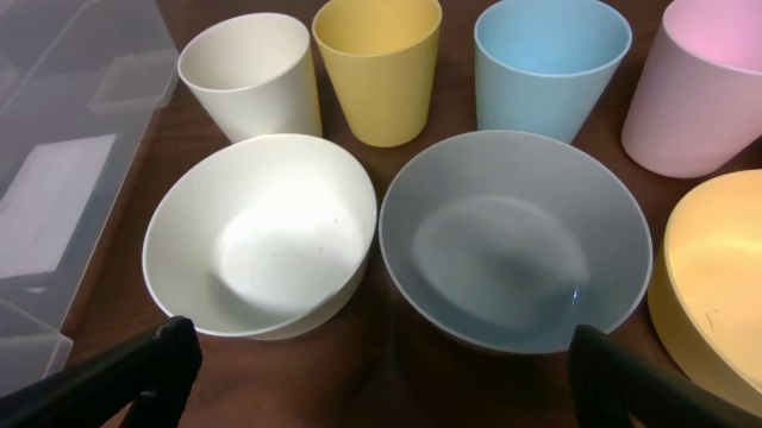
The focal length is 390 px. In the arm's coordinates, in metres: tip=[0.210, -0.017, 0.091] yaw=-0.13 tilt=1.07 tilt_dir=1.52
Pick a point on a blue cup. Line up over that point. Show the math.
Blue cup: pixel (554, 43)
Where the gripper would land: (408, 419)
Gap right in the picture ≈ 0.100 m
Gap up in the picture ≈ 0.194 m
Picture right, in the arm's axes = (cos(yaw), sin(yaw)) = (cos(-0.13), sin(-0.13)) = (0.992, -0.130)
Picture up, in the arm's axes = (-sin(yaw), cos(yaw)) = (0.130, 0.992)
Move = gap right × picture right + gap up × picture up = 0.100 × (0.992, -0.130) + 0.194 × (0.130, 0.992) = (0.124, 0.179) m
New position = tip + move = (0.210, -0.017) + (0.124, 0.179) = (0.334, 0.162) m
Distance to move = √(0.124² + 0.179²) = 0.218 m
Lined up already (within 0.02 m)? 0.218 ≥ 0.02, so no
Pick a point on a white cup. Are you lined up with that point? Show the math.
White cup: pixel (244, 63)
Where the gripper would land: (408, 419)
Gap right in the picture ≈ -0.096 m
Gap up in the picture ≈ 0.200 m
Picture right, in the arm's axes = (cos(yaw), sin(yaw)) = (cos(-0.13), sin(-0.13)) = (0.992, -0.130)
Picture up, in the arm's axes = (-sin(yaw), cos(yaw)) = (0.130, 0.992)
Move = gap right × picture right + gap up × picture up = -0.096 × (0.992, -0.130) + 0.200 × (0.130, 0.992) = (-0.069, 0.211) m
New position = tip + move = (0.210, -0.017) + (-0.069, 0.211) = (0.141, 0.194) m
Distance to move = √((-0.069)² + 0.211²) = 0.222 m
Lined up (within 0.02 m)? 0.222 ≥ 0.02, so no
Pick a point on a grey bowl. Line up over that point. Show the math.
Grey bowl: pixel (514, 233)
Where the gripper would land: (408, 419)
Gap right in the picture ≈ 0.066 m
Gap up in the picture ≈ 0.096 m
Picture right, in the arm's axes = (cos(yaw), sin(yaw)) = (cos(-0.13), sin(-0.13)) = (0.992, -0.130)
Picture up, in the arm's axes = (-sin(yaw), cos(yaw)) = (0.130, 0.992)
Move = gap right × picture right + gap up × picture up = 0.066 × (0.992, -0.130) + 0.096 × (0.130, 0.992) = (0.078, 0.087) m
New position = tip + move = (0.210, -0.017) + (0.078, 0.087) = (0.288, 0.070) m
Distance to move = √(0.078² + 0.087²) = 0.117 m
Lined up already (within 0.02 m)? 0.117 ≥ 0.02, so no
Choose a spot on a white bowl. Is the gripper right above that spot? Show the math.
White bowl: pixel (263, 225)
Where the gripper would land: (408, 419)
Gap right in the picture ≈ -0.089 m
Gap up in the picture ≈ 0.112 m
Picture right, in the arm's axes = (cos(yaw), sin(yaw)) = (cos(-0.13), sin(-0.13)) = (0.992, -0.130)
Picture up, in the arm's axes = (-sin(yaw), cos(yaw)) = (0.130, 0.992)
Move = gap right × picture right + gap up × picture up = -0.089 × (0.992, -0.130) + 0.112 × (0.130, 0.992) = (-0.074, 0.123) m
New position = tip + move = (0.210, -0.017) + (-0.074, 0.123) = (0.136, 0.106) m
Distance to move = √((-0.074)² + 0.123²) = 0.144 m
Lined up (within 0.02 m)? 0.144 ≥ 0.02, so no
